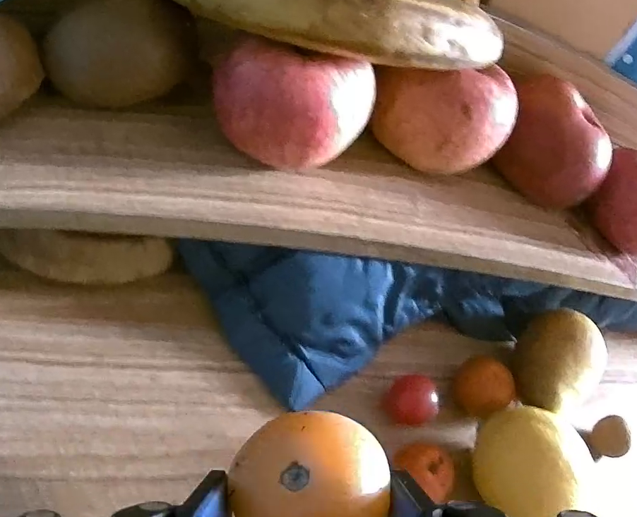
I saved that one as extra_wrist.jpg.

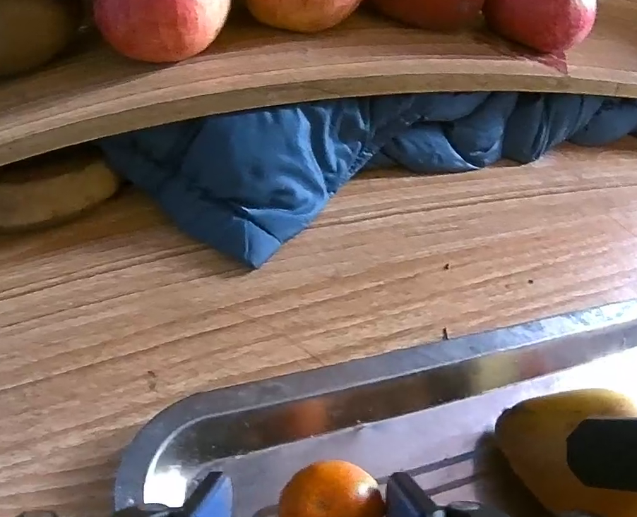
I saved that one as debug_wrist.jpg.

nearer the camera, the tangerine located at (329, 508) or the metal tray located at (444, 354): tangerine
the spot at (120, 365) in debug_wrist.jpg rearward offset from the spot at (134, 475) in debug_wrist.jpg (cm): 4
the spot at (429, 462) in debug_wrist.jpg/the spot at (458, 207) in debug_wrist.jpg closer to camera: spot at (429, 462) in debug_wrist.jpg
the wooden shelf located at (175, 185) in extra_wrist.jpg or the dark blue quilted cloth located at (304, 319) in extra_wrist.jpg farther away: dark blue quilted cloth
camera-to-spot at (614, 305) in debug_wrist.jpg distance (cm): 22
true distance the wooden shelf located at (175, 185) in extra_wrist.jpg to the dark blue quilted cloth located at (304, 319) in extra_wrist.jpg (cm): 8
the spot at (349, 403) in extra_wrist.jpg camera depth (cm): 23
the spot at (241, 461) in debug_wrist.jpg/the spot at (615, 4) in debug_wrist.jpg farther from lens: spot at (615, 4) in debug_wrist.jpg
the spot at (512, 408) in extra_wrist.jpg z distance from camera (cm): 22
